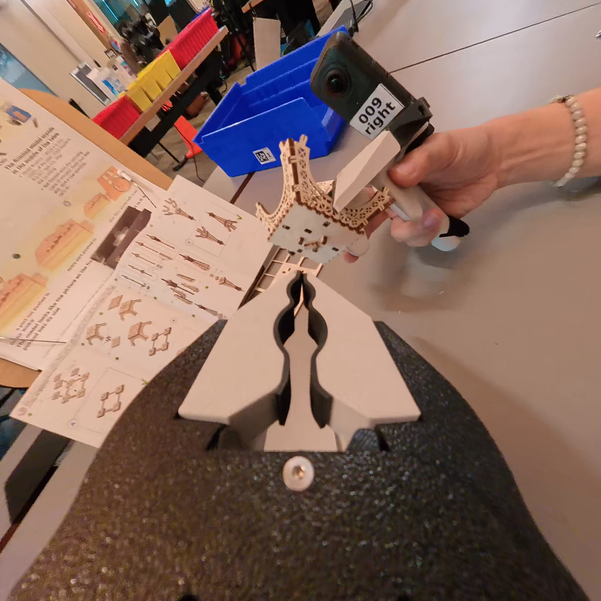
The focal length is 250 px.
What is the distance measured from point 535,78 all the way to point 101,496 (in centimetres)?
54.8

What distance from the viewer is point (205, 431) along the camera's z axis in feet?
0.20

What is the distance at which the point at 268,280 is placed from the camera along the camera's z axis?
0.37 m

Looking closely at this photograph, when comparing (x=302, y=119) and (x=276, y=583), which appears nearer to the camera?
(x=276, y=583)

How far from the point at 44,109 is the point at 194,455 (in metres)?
0.50

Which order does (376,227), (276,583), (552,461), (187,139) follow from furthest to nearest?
1. (187,139)
2. (376,227)
3. (552,461)
4. (276,583)

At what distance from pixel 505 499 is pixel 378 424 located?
2.6 cm

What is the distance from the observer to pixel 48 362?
0.30m

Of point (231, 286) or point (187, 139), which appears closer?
point (231, 286)

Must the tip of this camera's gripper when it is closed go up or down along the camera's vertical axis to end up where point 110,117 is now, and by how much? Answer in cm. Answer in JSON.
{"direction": "up", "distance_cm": 96.3}

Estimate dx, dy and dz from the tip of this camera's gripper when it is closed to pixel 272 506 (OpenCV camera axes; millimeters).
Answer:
(-5, 52, -107)

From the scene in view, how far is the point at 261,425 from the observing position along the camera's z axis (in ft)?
0.23

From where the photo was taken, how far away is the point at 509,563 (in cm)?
4.0

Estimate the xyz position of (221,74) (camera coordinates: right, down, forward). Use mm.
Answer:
(-1352, -3885, 4331)

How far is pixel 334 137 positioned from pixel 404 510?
0.53 m

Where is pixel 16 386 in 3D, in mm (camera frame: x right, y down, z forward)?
(-337, 102, 299)

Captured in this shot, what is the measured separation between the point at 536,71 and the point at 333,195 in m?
0.42

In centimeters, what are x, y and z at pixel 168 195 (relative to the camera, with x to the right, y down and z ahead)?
(-18.6, -14.8, 35.5)

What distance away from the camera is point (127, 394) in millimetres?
308

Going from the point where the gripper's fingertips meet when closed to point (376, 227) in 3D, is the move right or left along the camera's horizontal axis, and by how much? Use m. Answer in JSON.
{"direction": "right", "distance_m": 0.074}

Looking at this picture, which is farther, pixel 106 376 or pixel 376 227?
pixel 106 376

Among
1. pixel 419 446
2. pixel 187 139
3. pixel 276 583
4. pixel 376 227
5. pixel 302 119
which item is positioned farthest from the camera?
pixel 187 139

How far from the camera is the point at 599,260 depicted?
0.20m

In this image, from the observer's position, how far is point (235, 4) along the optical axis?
8.570 feet

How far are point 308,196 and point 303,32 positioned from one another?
827mm

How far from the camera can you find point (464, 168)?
19.7 cm

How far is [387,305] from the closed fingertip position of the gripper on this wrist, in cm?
14.9
